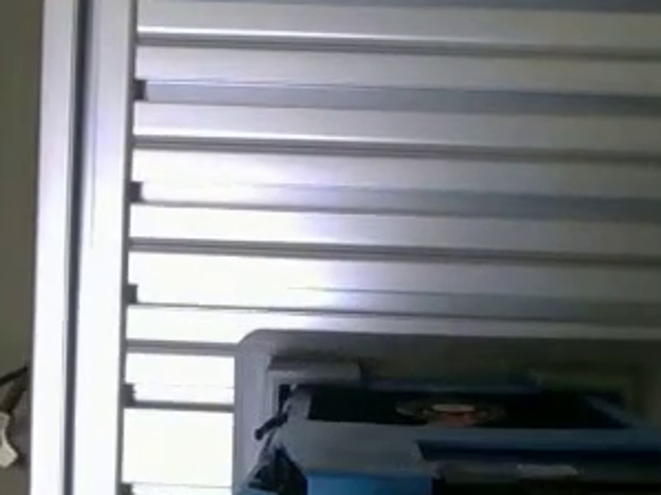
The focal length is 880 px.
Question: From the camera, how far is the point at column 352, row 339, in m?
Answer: Approx. 0.335 m

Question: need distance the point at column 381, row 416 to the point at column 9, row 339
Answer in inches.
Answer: Approx. 39.3 in

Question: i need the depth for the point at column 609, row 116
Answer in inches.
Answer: Approx. 13.4 in

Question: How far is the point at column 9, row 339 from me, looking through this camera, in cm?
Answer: Approx. 115.9 cm

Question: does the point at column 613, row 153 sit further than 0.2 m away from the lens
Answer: Yep

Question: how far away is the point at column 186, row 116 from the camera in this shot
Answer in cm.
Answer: Approx. 34.3 cm

